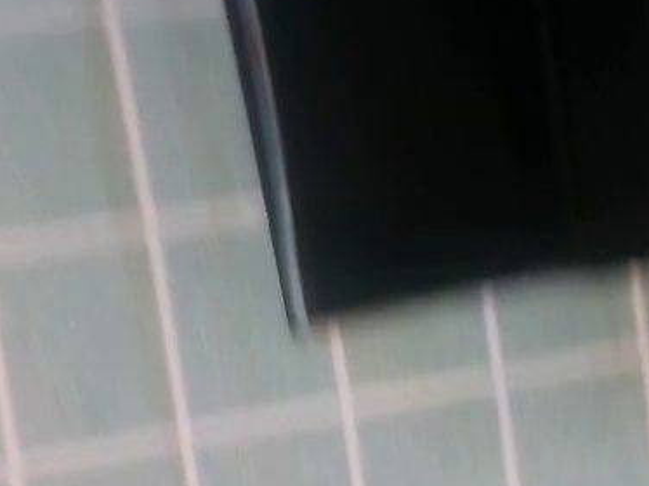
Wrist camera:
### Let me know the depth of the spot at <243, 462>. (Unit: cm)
Close to 25 centimeters.

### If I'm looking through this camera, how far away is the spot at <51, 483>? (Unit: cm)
Around 25 centimeters.

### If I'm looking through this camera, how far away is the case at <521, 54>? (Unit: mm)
I'd estimate 250 millimeters.

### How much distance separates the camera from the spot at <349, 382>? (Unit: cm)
The depth is 26 centimeters.

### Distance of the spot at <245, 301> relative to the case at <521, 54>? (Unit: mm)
Roughly 89 millimeters in a straight line.

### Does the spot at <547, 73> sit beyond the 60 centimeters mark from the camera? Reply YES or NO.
NO

